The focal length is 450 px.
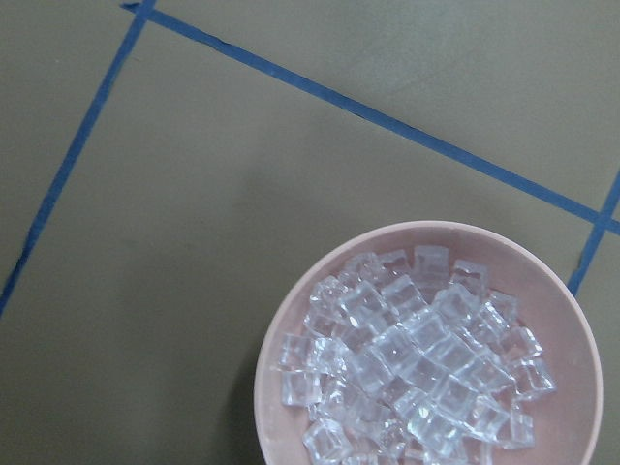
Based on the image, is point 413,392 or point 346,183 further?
point 346,183

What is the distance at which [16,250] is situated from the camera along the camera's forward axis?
353 millimetres

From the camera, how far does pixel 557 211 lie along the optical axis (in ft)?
1.182

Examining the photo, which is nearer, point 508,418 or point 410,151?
point 508,418

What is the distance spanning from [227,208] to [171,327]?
0.104 m

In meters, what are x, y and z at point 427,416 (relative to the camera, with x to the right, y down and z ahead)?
(0.078, 0.125, 0.302)

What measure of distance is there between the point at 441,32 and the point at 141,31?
9.44 inches

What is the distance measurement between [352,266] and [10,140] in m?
0.287

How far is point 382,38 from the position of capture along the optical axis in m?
0.360

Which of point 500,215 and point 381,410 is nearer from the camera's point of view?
point 381,410

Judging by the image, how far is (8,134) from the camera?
35.4 centimetres

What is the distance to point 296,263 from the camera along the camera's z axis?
1.169ft

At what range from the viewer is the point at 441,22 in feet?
1.184

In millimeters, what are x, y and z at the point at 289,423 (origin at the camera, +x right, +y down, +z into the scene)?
(-15, 130, 303)

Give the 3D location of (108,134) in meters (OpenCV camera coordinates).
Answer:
(-0.160, -0.077, 0.355)

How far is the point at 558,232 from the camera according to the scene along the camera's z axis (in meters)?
0.360

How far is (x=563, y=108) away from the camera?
1.185 ft

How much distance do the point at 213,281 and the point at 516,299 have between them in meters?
0.224

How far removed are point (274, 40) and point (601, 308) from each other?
34.0 centimetres

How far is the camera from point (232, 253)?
356mm

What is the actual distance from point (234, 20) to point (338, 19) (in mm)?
83
